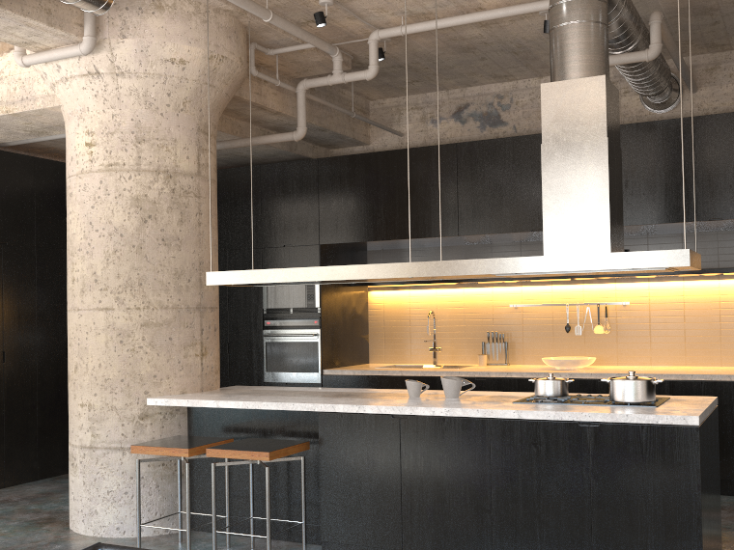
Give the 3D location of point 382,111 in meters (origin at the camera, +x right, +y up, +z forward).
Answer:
(0.17, 1.76, 9.26)

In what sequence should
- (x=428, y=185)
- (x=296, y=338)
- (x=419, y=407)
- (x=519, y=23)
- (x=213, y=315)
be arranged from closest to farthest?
(x=419, y=407), (x=213, y=315), (x=519, y=23), (x=428, y=185), (x=296, y=338)

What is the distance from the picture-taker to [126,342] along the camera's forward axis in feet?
19.3

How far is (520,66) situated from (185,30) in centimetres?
346

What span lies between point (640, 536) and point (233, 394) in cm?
288

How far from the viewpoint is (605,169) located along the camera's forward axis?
4.69 m

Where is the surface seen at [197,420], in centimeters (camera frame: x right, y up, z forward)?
(-118, -101, 598)

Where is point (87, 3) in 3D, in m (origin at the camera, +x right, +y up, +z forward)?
(-1.61, 1.57, 5.02)

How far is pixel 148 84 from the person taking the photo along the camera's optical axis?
234 inches

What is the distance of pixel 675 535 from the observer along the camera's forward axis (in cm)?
419

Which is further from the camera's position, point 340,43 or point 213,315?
point 340,43

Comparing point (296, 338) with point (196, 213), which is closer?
point (196, 213)

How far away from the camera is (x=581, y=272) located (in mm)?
4752

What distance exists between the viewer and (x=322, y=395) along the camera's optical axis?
5706mm

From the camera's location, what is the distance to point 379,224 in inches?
318

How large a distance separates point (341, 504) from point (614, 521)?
1600mm

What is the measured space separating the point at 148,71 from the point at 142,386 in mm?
2141

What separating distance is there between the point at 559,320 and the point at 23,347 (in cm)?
503

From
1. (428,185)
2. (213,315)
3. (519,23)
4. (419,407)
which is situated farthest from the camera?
(428,185)

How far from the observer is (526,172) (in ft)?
24.4

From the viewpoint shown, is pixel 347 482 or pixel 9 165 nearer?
pixel 347 482

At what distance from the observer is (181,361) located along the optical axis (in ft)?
19.7

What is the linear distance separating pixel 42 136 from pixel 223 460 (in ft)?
10.8
